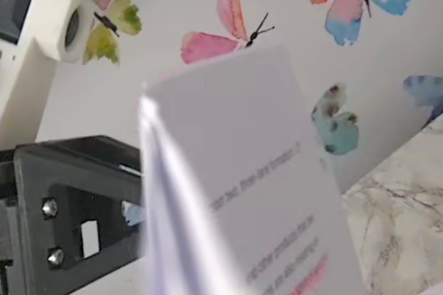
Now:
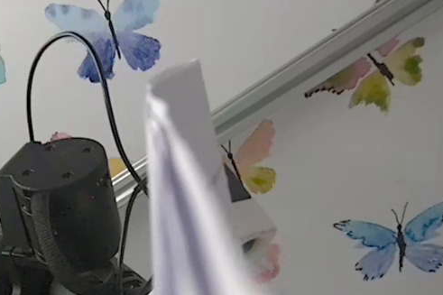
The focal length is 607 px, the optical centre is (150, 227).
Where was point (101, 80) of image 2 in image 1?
out of view
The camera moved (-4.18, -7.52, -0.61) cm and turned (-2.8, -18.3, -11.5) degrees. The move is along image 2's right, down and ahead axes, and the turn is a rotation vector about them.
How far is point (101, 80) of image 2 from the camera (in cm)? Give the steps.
In image 1: out of view, so can't triangulate
Estimated depth: about 71.6 cm
